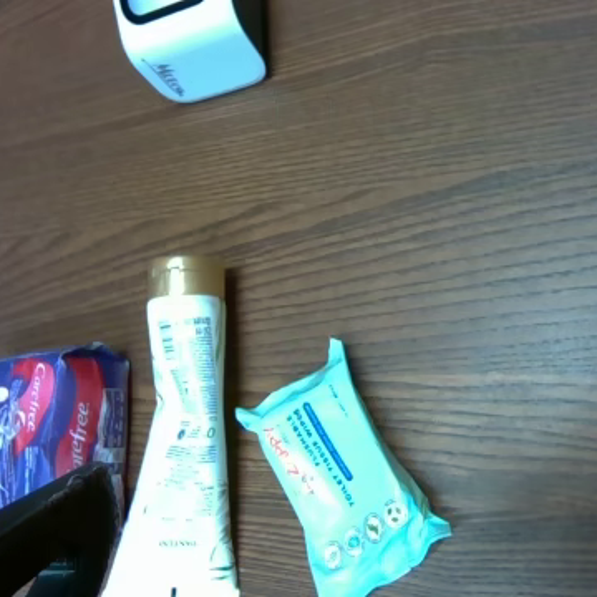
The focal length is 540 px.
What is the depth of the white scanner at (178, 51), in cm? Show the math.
Real size ≈ 9.3 cm
Edges: (126, 51), (262, 51)
Apparent size = 262 − 126 = 136 px
Depth = focal length × real size / apparent size = 540 × 9.3 / 136 = 36.9 cm
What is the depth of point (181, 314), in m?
0.324
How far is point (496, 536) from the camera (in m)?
0.284
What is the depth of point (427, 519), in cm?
27.1
